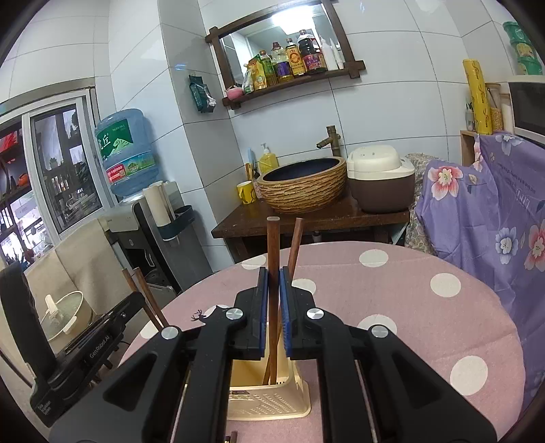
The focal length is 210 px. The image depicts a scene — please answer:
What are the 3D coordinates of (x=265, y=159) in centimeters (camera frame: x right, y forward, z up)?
(-4.2, 108.6, 32.4)

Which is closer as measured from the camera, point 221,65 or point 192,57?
point 192,57

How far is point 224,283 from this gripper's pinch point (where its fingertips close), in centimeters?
43.4

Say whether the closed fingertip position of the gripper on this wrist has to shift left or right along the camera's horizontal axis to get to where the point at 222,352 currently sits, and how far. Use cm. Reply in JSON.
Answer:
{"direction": "left", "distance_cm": 1.7}

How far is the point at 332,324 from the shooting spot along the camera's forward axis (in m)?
0.066

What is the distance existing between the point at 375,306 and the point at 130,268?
1134mm

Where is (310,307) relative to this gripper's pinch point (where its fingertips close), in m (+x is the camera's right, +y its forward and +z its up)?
(0.014, -0.048, 0.000)

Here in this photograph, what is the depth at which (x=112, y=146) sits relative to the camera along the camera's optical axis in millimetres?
653

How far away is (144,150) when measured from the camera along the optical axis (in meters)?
0.769

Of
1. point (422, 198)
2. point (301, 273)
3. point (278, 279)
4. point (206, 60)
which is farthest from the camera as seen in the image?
point (206, 60)

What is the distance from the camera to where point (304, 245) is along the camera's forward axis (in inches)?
22.99

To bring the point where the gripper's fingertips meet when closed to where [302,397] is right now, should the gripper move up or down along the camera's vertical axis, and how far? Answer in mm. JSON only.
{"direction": "down", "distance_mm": 172}

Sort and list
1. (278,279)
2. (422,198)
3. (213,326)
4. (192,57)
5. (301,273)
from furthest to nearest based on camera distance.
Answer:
(192,57), (422,198), (301,273), (278,279), (213,326)

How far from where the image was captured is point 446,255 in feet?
1.601

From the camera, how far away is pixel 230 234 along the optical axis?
2.839 feet

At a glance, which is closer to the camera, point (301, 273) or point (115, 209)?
point (301, 273)

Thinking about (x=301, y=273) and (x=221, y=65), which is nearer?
(x=301, y=273)

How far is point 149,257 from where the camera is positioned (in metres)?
0.838

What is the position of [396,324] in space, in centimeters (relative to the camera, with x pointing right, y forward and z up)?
(20.6, 27.4, -17.4)

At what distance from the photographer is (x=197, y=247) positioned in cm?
103.4

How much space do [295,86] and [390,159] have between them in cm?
67.7

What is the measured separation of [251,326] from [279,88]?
1.088m

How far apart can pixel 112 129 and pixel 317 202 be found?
90.2 centimetres

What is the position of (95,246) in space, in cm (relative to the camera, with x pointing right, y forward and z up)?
(-87.8, 75.7, -12.9)

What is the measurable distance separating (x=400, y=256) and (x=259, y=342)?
47.0 cm

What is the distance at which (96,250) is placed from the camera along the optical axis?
759mm

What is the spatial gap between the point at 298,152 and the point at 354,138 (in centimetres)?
30.8
